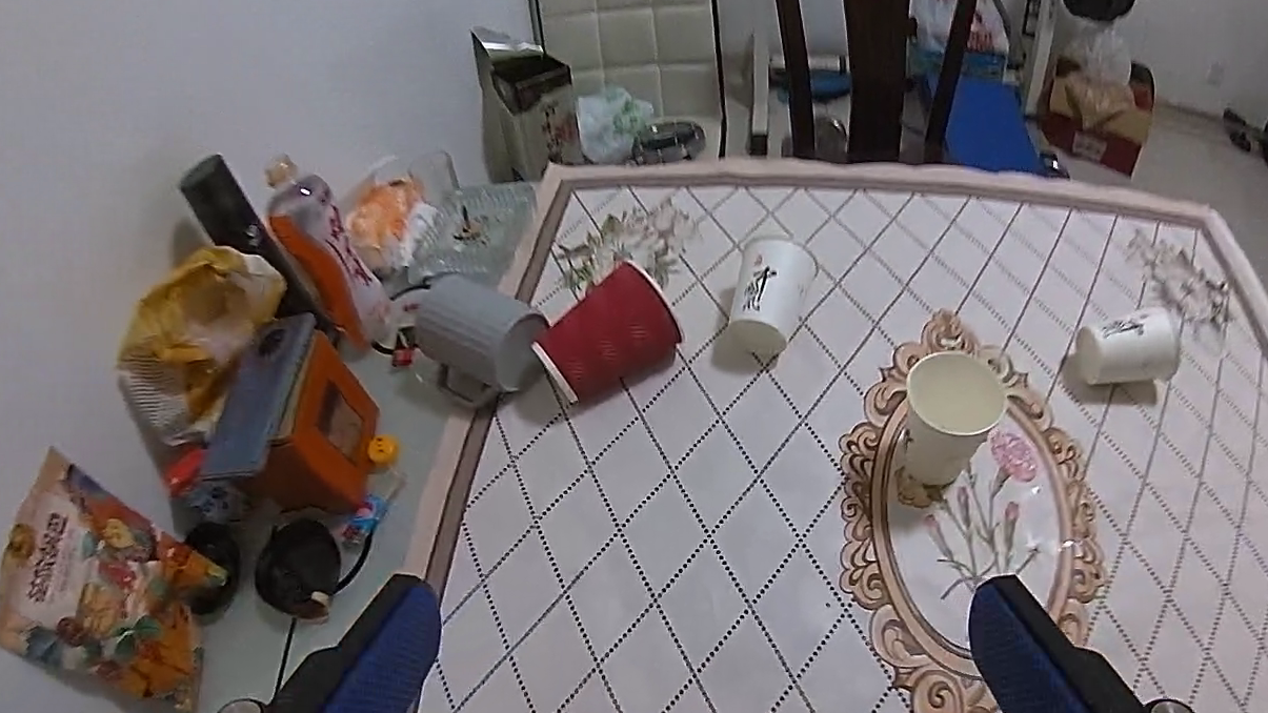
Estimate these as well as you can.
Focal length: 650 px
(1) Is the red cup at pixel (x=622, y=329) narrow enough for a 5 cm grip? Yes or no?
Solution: no
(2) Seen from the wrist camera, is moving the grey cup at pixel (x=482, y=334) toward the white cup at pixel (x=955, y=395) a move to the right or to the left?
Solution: right
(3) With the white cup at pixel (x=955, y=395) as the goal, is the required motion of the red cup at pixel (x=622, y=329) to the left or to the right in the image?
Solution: right
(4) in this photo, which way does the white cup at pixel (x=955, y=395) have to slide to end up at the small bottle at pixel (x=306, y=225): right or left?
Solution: left
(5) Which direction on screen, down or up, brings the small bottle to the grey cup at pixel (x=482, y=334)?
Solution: down
